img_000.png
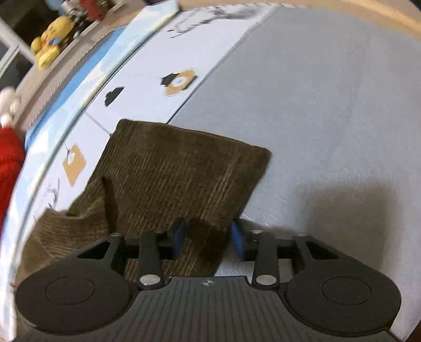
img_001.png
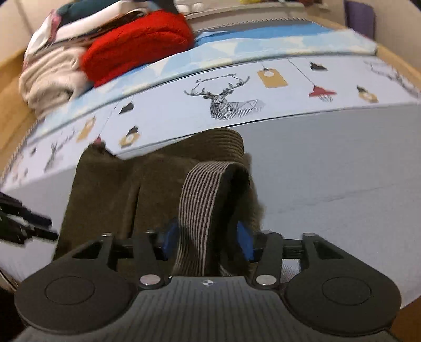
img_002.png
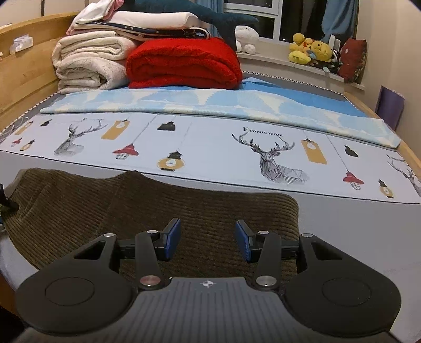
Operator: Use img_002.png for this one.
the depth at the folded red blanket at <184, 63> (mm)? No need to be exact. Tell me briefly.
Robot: It's roughly 780 mm from the lens.
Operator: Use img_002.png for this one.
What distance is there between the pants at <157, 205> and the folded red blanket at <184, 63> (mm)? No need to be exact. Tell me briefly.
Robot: approx 741 mm
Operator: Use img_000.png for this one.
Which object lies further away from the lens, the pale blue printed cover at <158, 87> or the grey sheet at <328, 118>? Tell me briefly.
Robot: The pale blue printed cover is further.
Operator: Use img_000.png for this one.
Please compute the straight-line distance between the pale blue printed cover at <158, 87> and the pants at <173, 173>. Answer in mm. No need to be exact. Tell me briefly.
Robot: About 203 mm apart.
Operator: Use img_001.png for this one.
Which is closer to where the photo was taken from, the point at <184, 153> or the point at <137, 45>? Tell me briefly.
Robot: That's the point at <184, 153>.
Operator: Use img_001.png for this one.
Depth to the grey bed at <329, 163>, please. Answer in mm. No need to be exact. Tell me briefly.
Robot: Depth: 277 mm.
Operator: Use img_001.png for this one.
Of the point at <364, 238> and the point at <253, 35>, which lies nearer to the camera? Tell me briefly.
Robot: The point at <364, 238>, I think.
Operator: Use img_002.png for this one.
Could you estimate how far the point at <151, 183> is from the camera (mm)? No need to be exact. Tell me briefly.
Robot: I'd estimate 326 mm.
